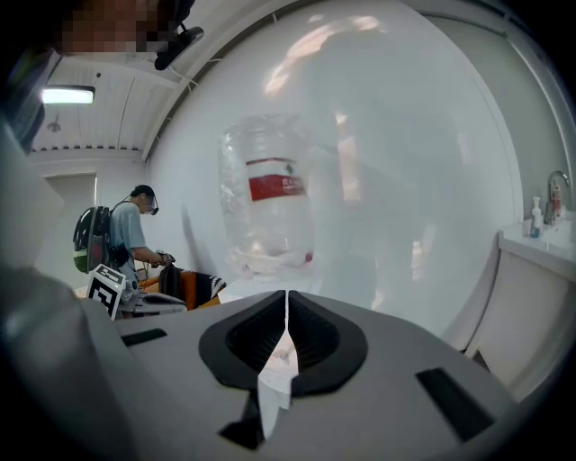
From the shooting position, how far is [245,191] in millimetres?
301

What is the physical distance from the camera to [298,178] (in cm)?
33.8

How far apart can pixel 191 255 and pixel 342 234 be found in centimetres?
136.9

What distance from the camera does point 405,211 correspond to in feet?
1.28

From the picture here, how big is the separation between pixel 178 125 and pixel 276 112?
1.41 metres

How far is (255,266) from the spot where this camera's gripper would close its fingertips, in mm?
238

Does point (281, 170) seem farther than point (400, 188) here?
No

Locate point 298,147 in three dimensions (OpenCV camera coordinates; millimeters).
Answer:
(29, -217, 343)

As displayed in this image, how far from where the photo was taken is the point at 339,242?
0.52m

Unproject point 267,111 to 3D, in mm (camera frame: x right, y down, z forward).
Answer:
(-106, -598, 578)

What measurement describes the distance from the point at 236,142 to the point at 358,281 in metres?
0.65

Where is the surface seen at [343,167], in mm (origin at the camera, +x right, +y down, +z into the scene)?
(211, -224, 471)

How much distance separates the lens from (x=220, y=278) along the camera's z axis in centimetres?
96.0

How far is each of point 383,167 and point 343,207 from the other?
211 mm

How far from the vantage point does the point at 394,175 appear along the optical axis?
1.279ft

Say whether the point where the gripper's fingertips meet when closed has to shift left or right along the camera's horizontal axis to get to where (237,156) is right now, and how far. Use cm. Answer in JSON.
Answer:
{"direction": "left", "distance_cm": 11.7}

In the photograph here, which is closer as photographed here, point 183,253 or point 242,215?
point 242,215

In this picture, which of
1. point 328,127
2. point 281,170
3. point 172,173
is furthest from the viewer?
point 172,173

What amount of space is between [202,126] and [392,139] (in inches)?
50.69

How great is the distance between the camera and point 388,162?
1.287ft

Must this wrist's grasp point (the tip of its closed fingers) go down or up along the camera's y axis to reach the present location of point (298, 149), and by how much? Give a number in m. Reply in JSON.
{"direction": "up", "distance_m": 0.261}

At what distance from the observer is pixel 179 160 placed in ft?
3.54

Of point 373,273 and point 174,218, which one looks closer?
point 373,273

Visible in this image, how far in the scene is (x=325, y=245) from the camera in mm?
551

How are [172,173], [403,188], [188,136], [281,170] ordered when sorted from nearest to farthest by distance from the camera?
[281,170]
[403,188]
[188,136]
[172,173]

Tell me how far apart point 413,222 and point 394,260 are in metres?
0.16

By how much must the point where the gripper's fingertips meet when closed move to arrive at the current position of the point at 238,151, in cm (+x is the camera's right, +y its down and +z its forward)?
(-11.5, -23.4, 19.0)
